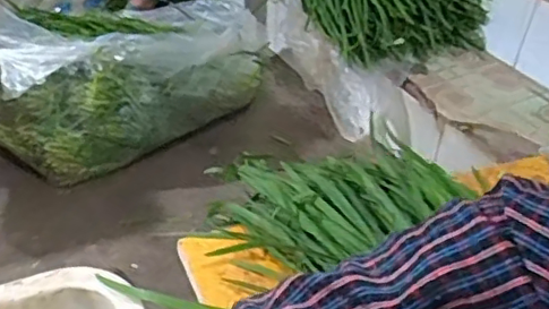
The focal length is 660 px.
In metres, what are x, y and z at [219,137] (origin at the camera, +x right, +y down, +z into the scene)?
(-0.122, -0.037, 1.439)

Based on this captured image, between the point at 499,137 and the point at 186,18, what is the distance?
0.847 meters

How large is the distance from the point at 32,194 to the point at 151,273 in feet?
1.126

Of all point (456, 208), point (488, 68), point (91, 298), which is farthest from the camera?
point (488, 68)

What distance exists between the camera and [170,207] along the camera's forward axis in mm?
1280

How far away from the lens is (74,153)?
1.218 metres

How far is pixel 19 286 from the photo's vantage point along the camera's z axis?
1.943 ft

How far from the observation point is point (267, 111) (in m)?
1.535

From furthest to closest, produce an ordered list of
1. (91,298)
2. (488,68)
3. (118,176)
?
1. (488,68)
2. (118,176)
3. (91,298)

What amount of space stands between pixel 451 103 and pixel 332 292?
1.018 metres

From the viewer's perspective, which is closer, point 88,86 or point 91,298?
point 91,298

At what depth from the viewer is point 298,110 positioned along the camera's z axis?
5.259ft

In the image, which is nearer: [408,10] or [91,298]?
[91,298]

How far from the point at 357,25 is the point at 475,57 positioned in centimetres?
28.2

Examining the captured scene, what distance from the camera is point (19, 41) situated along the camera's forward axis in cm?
119.6

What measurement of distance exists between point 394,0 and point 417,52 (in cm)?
12.7

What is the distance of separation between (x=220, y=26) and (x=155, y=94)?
0.453 metres

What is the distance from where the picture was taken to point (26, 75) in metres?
1.159

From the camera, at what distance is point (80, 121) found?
1185 millimetres

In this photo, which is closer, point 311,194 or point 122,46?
point 311,194

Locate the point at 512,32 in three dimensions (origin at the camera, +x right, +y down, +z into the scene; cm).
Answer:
(54.7, -28.1, 150.5)

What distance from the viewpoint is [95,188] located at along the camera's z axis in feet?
4.230

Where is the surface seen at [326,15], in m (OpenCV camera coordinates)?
(0.118, -0.316, 1.487)
